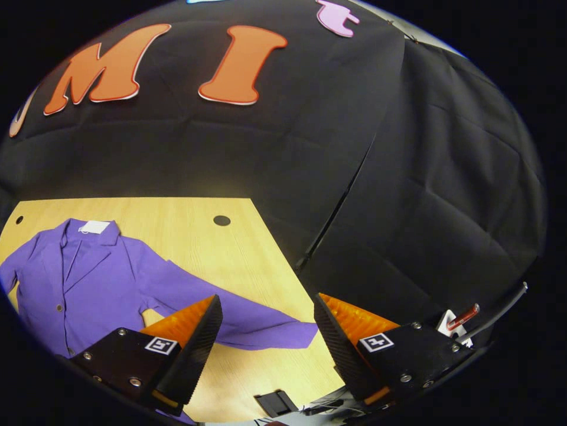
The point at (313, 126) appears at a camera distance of 546 mm.
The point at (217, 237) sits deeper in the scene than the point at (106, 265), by 237 mm.
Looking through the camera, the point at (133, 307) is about 216 mm away.
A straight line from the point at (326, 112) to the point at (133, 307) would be 749 mm long.
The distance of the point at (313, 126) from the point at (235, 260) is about 502 mm.
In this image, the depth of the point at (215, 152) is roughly 502 mm.
